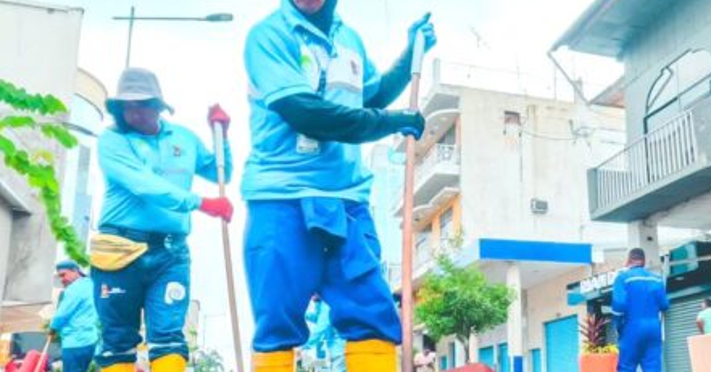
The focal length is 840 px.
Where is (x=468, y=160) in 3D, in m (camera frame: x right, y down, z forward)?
(4.30, -0.98, 31.75)

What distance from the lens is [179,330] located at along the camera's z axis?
451 cm

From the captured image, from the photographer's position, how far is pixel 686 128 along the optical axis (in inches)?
602

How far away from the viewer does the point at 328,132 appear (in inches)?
120

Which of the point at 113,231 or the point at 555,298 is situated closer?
the point at 113,231

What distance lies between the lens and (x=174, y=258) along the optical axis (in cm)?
459

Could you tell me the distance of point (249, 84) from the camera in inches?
131

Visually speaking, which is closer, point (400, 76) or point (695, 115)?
point (400, 76)

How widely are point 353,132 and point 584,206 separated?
30625 mm

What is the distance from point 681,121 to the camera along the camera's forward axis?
15.5 metres

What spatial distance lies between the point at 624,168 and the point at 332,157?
706 inches

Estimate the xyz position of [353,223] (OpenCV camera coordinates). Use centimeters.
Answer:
(0, 14, 317)

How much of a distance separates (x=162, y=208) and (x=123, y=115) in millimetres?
637

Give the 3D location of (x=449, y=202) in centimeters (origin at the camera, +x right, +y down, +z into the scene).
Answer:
(377, 65, 3356)

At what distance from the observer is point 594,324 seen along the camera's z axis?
1688 cm

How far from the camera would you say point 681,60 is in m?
17.6

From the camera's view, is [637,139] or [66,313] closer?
[66,313]

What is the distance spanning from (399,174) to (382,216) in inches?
102

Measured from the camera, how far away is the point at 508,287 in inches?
930

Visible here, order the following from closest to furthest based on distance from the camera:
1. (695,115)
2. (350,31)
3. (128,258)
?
(350,31) < (128,258) < (695,115)

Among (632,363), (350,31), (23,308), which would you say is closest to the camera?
(350,31)

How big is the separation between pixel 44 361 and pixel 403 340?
389 inches

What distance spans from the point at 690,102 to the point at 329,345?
380 inches
